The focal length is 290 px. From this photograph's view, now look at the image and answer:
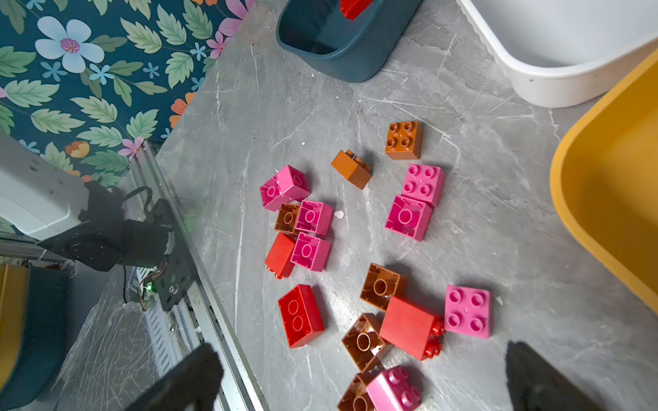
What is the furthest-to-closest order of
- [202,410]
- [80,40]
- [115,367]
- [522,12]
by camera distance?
[80,40]
[115,367]
[522,12]
[202,410]

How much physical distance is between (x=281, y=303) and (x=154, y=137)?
583mm

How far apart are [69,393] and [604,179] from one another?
2.683 ft

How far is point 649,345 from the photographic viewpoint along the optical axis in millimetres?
167

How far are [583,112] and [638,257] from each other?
0.111 meters

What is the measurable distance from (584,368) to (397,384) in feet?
0.415

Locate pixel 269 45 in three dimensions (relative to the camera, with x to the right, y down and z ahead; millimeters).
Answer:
(-104, -271, 523)

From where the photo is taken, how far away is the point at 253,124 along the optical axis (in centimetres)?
48.1

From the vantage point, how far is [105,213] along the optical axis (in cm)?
41.5

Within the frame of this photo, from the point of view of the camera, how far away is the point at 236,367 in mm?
356

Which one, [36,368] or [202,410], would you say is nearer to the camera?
[202,410]

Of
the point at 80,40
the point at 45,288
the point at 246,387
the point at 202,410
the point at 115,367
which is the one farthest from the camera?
the point at 45,288

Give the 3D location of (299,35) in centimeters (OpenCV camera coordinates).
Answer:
(-4.0, -22.7, 40.9)

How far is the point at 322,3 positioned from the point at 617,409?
493 millimetres

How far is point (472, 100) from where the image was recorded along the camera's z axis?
27.5 centimetres

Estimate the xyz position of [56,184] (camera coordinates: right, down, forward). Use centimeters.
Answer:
(-31.5, -2.3, 36.4)

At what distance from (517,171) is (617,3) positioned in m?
0.155

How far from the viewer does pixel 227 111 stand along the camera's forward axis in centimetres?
54.2

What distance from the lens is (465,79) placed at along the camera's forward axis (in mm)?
285

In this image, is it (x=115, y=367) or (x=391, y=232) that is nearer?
(x=391, y=232)

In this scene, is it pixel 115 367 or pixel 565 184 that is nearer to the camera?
pixel 565 184

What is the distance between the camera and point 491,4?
0.285 meters

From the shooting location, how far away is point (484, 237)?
0.238m
